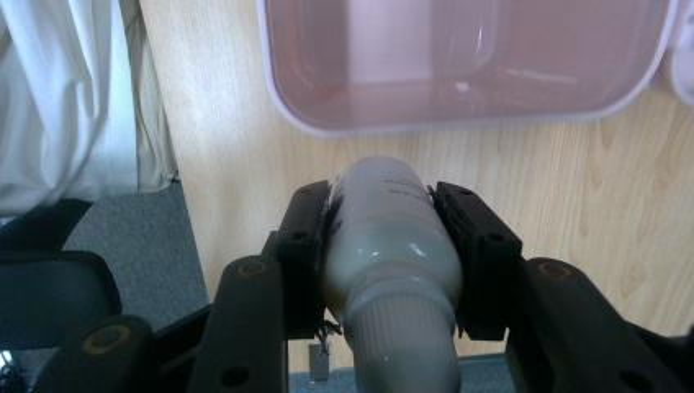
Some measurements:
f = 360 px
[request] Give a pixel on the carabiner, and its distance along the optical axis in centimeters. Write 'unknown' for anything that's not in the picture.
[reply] unknown
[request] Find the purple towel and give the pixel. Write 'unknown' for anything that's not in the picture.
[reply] unknown
